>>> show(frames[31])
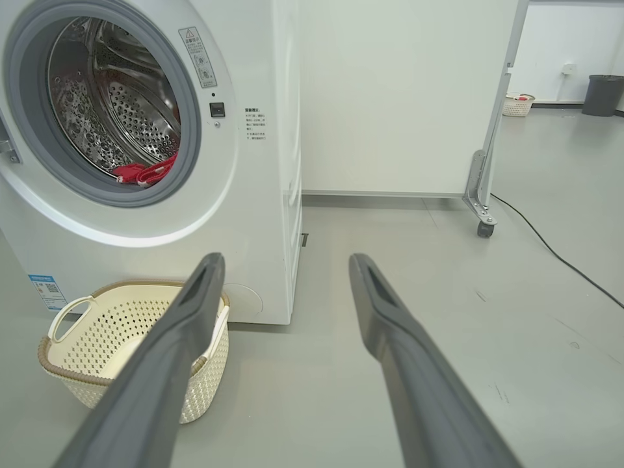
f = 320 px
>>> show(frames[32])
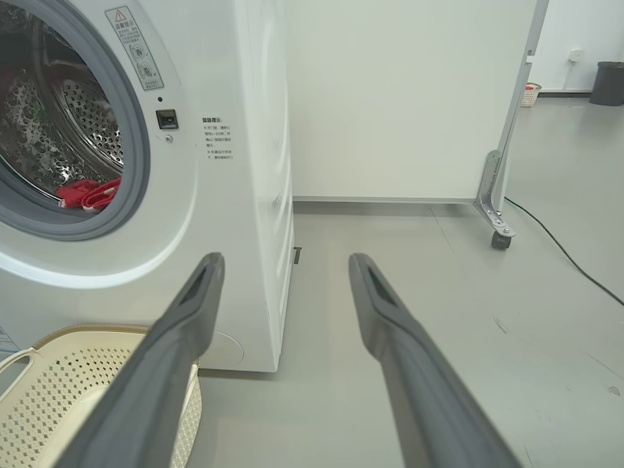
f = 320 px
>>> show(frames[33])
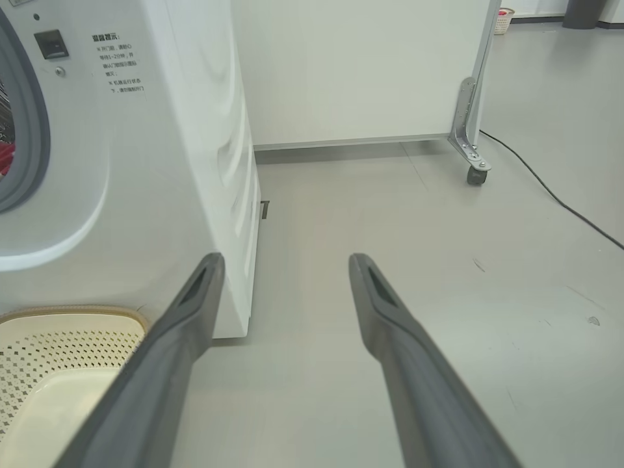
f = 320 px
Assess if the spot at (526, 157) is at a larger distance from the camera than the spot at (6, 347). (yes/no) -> yes
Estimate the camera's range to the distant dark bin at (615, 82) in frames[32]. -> Maybe 226.2cm.
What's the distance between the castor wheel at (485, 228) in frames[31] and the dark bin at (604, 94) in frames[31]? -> Roughly 229.2cm.
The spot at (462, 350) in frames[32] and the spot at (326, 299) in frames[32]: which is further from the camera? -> The spot at (326, 299) in frames[32] is more distant.
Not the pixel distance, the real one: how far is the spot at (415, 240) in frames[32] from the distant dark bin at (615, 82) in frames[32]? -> ~240.9cm
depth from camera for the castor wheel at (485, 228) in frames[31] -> 101.8cm or so.
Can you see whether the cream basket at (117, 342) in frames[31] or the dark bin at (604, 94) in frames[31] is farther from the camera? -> The dark bin, by depth.
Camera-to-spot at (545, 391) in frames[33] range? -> Roughly 47.2cm.
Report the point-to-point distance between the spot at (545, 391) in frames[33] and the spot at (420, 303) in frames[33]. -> My estimate is 20.3cm.
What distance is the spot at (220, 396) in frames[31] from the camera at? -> Looks like 53.8cm.
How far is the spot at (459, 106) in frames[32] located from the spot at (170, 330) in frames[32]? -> Roughly 95.1cm.
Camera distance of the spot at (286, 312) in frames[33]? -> I'd say 57.0cm.
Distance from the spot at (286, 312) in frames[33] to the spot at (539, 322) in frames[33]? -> Roughly 41.5cm.
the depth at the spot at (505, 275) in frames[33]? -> Its depth is about 64.1cm.
